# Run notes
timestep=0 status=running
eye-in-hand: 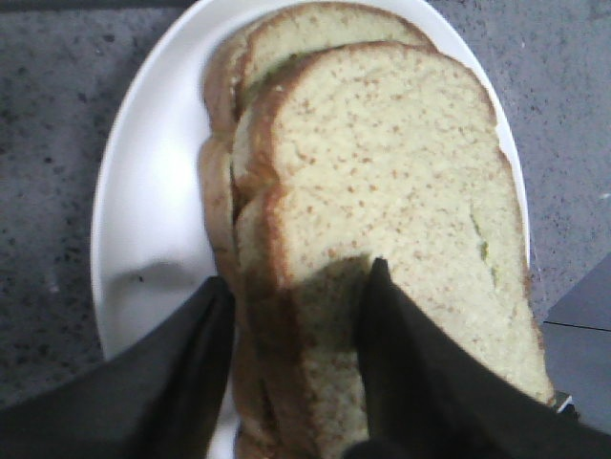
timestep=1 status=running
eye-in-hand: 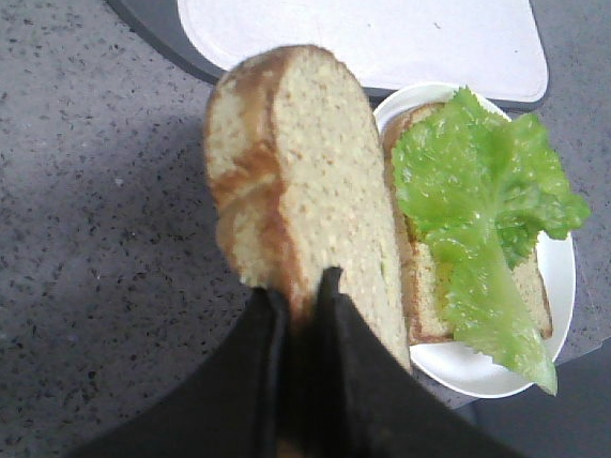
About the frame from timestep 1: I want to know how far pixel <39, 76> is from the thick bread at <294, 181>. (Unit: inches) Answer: Approximately 6.1 inches.
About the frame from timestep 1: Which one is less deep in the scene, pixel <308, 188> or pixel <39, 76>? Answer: It looks like pixel <308, 188> is nearer.
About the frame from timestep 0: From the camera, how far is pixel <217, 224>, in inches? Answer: Around 5.1 inches.
